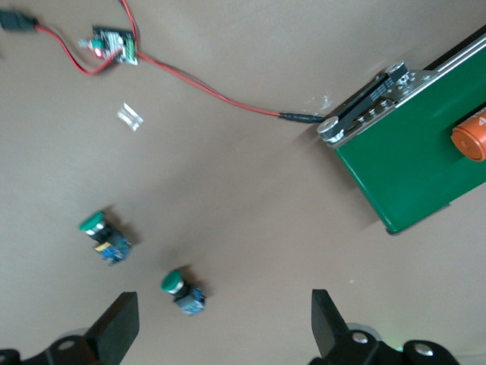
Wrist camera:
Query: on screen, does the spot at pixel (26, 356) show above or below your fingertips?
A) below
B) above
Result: A)
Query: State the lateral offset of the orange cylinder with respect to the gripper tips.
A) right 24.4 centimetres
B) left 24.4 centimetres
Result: A)
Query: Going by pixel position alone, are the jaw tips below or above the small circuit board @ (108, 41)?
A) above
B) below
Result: B)
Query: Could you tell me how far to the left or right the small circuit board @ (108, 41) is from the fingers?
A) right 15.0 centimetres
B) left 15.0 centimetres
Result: B)
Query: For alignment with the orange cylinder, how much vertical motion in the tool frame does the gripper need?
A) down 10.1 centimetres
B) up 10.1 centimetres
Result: B)
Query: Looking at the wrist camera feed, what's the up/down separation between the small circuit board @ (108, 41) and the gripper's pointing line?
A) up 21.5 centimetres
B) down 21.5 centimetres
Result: A)
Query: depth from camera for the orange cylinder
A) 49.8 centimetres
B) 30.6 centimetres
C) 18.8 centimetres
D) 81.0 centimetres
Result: B)
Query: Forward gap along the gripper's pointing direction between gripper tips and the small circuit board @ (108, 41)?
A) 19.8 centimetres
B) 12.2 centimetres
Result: A)
